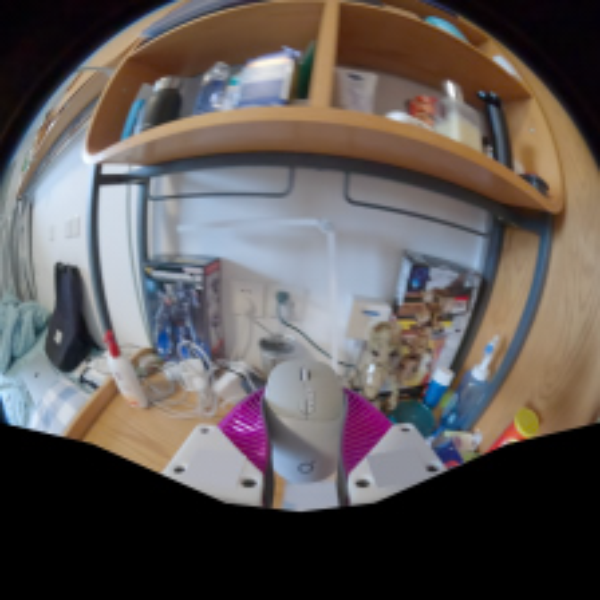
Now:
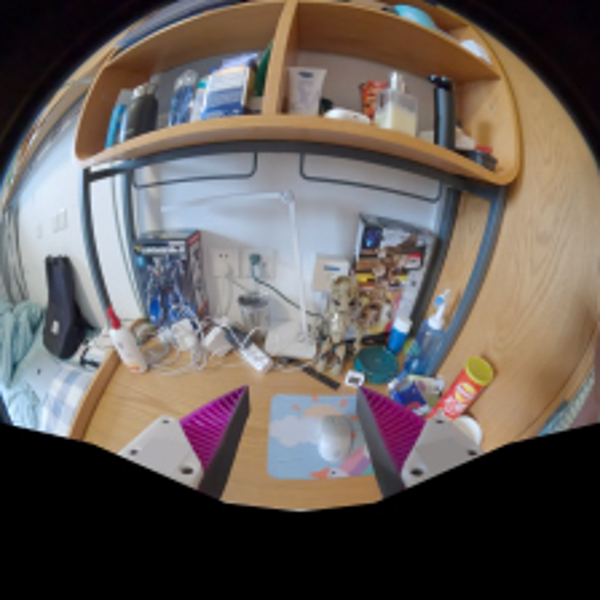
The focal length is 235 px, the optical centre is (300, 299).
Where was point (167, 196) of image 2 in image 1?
[186, 213]
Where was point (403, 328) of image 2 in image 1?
[442, 379]
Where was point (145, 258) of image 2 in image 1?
[156, 283]
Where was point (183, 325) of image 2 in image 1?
[193, 364]
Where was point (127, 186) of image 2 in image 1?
[143, 199]
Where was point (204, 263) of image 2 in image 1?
[223, 297]
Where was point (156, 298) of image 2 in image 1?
[165, 329]
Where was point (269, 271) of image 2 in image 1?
[297, 313]
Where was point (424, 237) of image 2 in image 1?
[472, 277]
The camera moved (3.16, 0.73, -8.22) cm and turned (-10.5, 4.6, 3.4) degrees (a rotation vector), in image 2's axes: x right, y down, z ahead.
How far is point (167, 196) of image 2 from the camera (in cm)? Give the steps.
Same point in image 1: (186, 213)
Lens distortion: too large to triangulate
Estimated depth ~ 52.0 cm
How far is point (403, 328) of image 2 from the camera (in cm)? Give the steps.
Same point in image 1: (442, 379)
Lens distortion: too large to triangulate
Estimated depth ~ 57.4 cm
